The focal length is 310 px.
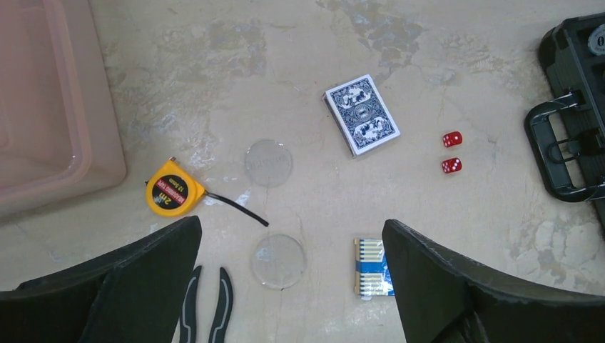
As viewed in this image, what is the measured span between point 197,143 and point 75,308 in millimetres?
333

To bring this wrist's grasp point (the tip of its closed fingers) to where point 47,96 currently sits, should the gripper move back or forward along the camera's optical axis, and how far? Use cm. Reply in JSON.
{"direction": "forward", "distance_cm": 9.0}

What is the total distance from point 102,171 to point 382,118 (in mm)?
318

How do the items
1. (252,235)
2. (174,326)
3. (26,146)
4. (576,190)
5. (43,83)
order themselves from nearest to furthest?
1. (174,326)
2. (26,146)
3. (43,83)
4. (252,235)
5. (576,190)

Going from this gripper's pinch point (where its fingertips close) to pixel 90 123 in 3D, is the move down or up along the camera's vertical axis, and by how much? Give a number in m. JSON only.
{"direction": "up", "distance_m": 0.069}

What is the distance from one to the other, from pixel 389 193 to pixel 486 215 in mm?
137

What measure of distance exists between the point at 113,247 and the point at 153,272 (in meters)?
0.31

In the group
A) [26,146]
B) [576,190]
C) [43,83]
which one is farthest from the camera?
[576,190]

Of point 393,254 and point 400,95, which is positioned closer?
point 393,254

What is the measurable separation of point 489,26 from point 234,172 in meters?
0.43

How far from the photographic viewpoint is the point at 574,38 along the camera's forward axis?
1.318ft

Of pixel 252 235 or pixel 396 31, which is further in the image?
pixel 396 31

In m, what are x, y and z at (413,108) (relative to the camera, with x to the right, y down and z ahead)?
(0.146, -0.087, 0.420)

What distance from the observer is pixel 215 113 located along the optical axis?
1.281 feet

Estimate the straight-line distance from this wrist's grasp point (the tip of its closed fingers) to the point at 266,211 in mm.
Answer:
236

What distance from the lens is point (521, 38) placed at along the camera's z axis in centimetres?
45.6

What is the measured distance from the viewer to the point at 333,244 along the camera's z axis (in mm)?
382

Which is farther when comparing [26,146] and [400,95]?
[400,95]

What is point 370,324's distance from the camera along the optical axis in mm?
372

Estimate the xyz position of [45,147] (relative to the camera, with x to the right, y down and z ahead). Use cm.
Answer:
(-19.5, -1.9, 22.7)

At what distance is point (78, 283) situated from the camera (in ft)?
0.23

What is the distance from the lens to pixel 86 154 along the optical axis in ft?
0.85

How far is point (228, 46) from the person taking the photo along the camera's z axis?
40.6 centimetres

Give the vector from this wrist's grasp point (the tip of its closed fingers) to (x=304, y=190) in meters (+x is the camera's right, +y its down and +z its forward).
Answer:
(0.005, -0.002, 0.239)

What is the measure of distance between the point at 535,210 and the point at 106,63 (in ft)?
1.96

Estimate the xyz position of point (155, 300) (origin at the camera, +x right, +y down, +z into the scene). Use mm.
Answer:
(-51, 43, 103)

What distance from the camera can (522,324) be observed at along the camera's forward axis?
54 millimetres
